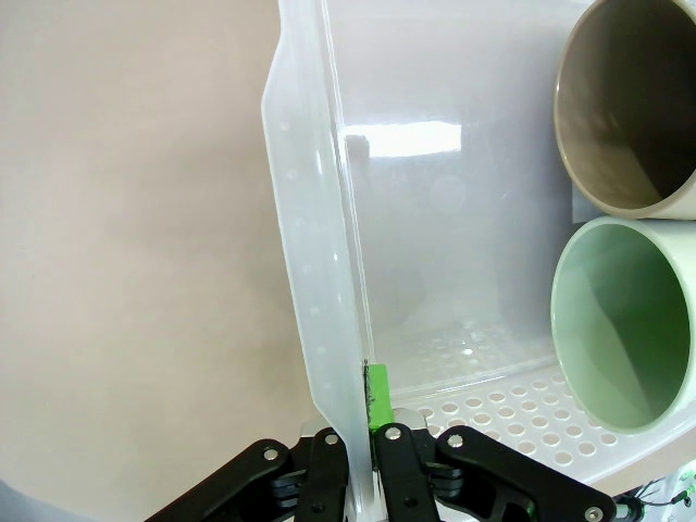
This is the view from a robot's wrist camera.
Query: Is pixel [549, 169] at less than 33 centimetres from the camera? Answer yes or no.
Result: Yes
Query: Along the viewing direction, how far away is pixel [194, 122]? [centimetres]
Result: Around 16.7 centimetres.
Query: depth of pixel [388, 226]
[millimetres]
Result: About 180 millimetres.
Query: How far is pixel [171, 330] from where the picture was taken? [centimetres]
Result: Depth: 19.5 centimetres.
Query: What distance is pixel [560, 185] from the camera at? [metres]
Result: Close to 0.174 metres.
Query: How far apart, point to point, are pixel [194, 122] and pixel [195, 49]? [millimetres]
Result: Around 36 millimetres.
